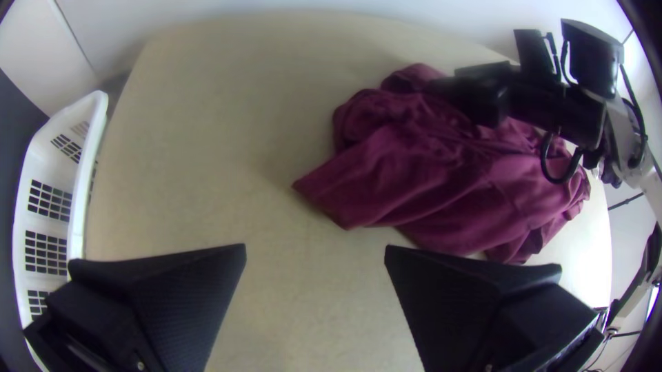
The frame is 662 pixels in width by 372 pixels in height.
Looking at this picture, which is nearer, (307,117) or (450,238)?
(450,238)

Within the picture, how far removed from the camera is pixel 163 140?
0.247 metres

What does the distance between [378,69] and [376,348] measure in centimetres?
34.5

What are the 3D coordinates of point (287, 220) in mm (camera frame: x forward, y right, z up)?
(228, -25, -28)

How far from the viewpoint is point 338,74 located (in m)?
0.287

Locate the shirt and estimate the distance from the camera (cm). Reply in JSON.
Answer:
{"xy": [441, 164], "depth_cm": 22.4}

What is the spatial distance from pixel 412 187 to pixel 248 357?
0.756 ft

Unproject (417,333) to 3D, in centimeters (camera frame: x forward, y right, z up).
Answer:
(7.5, 4.1, -5.6)

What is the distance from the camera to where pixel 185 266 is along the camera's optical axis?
0.202 ft

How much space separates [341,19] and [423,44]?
14.9 cm

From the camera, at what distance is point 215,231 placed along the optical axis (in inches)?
8.67

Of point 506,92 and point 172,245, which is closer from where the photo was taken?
point 506,92

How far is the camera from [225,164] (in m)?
0.242

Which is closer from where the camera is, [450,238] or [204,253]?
[204,253]

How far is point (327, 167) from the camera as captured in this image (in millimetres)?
217

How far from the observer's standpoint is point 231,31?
1.025 feet

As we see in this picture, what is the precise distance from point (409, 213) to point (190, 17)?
592mm

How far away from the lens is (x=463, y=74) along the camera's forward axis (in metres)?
0.183
